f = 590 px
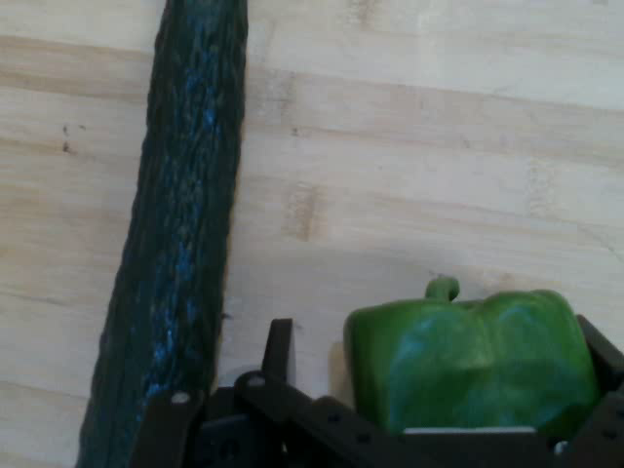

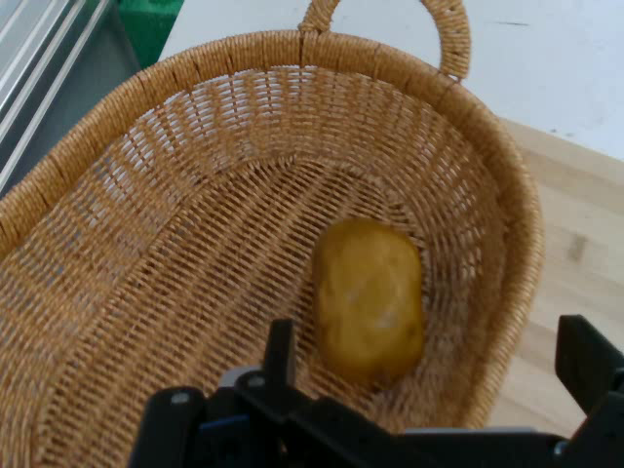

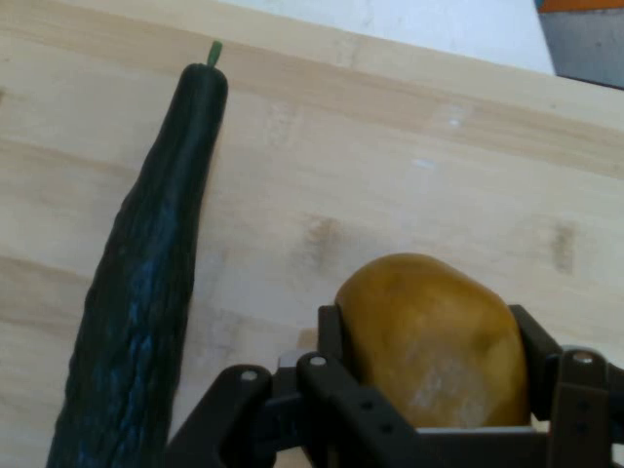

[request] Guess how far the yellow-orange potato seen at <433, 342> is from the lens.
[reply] Close to 148mm.
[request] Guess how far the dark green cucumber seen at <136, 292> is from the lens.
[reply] It's roughly 191mm from the lens.
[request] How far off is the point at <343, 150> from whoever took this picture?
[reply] Maybe 251mm.
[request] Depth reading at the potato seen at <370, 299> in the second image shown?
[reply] 289mm.
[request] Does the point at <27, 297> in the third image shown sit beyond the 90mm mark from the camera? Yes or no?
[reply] yes
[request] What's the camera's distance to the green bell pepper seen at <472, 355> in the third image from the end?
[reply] Roughly 143mm.
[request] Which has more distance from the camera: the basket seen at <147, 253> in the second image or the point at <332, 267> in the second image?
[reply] The basket seen at <147, 253> in the second image is the more distant one.
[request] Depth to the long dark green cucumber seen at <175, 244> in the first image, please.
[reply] The camera is 189mm from the long dark green cucumber seen at <175, 244> in the first image.
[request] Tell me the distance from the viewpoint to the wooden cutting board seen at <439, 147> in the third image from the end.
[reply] The wooden cutting board seen at <439, 147> in the third image from the end sits about 227mm away.
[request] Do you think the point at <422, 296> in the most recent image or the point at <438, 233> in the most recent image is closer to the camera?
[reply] The point at <422, 296> in the most recent image.
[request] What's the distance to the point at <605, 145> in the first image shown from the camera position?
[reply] Looks like 221mm.
